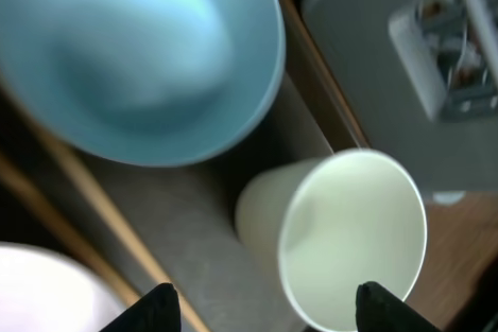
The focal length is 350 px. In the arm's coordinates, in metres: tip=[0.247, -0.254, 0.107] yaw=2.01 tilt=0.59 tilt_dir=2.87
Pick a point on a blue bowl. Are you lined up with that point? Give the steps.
Blue bowl: pixel (146, 126)
Going straight down, the gripper lands at: (185, 232)
Error right in the picture ≈ -0.023 m
Error up in the picture ≈ 0.059 m
Picture right, in the arm's axes = (cos(yaw), sin(yaw)) = (cos(2.01), sin(2.01)) = (-0.425, 0.905)
Picture up, in the arm's axes = (-sin(yaw), cos(yaw)) = (-0.905, -0.425)
Move = error right × picture right + error up × picture up = -0.023 × (-0.425, 0.905) + 0.059 × (-0.905, -0.425) = (-0.044, -0.046) m
New position = tip + move = (0.247, -0.254) + (-0.044, -0.046) = (0.203, -0.300) m
Length of the move = √((-0.044)² + (-0.046)²) = 0.064 m
Lined up (within 0.02 m)? 0.064 ≥ 0.02, so no
